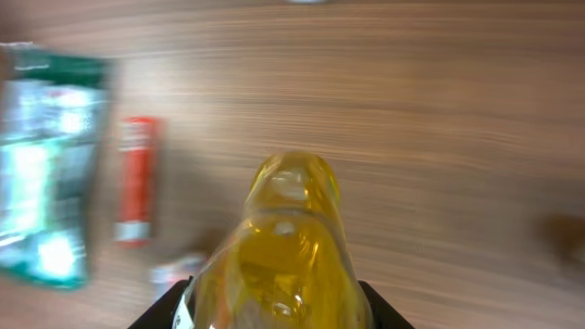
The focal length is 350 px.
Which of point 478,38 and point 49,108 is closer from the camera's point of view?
point 478,38

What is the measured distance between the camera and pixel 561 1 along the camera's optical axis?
0.31 metres

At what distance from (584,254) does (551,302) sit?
50mm

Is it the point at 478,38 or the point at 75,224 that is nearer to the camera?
the point at 478,38

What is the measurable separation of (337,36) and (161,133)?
0.22 m

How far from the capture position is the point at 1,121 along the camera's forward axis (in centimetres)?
44.1

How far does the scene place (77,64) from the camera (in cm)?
40.6

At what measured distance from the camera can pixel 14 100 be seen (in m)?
0.42

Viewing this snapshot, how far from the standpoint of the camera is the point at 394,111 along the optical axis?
0.34 m

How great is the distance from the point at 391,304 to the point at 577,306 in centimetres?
15.6

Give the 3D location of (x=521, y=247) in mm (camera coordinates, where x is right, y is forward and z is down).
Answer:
(205, 326, 74)

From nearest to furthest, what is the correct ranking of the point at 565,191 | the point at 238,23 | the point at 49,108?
the point at 565,191 → the point at 238,23 → the point at 49,108

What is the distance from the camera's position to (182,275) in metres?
0.35

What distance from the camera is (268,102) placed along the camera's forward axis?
1.204 ft

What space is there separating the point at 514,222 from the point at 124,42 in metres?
0.45

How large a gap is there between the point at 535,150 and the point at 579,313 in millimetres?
148

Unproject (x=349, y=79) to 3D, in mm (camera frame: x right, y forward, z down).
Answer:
(55, 349, -83)

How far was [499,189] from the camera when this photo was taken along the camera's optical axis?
0.33 meters

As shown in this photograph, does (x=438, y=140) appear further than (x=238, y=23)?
No

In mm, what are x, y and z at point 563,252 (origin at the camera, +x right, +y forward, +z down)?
(237, 319, 77)

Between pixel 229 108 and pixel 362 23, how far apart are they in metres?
0.16

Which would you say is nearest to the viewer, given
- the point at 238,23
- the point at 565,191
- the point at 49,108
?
the point at 565,191

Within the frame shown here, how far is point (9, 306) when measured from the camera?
0.45 meters
